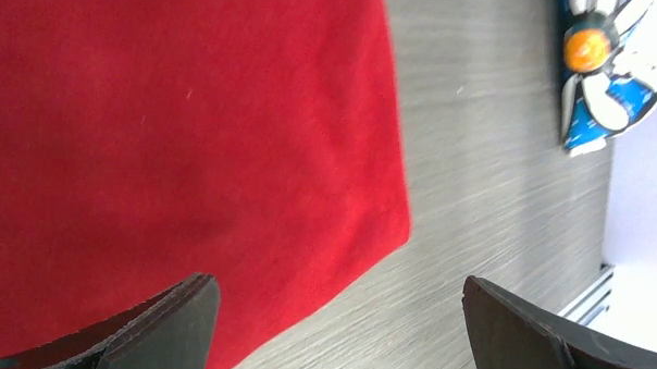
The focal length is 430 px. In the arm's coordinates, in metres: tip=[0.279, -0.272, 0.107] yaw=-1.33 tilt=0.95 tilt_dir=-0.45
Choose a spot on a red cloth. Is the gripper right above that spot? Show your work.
Red cloth: at (199, 117)
Where the gripper would land: (246, 249)
Error right in the picture ≈ -0.017 m
Error up in the picture ≈ 0.059 m
Picture right, in the arm's axes = (cos(yaw), sin(yaw)) = (cos(-1.33), sin(-1.33)) = (0.238, -0.971)
Picture up, in the arm's axes = (-sin(yaw), cos(yaw)) = (0.971, 0.238)
Move = error right · picture right + error up · picture up = -0.017 · (0.238, -0.971) + 0.059 · (0.971, 0.238) = (0.053, 0.031) m
Target = tip + move = (0.279, -0.272) + (0.053, 0.031) = (0.332, -0.241) m
Length of the move = √(0.053² + 0.031²) = 0.061 m
Lined up (within 0.02 m)? 0.061 ≥ 0.02, so no
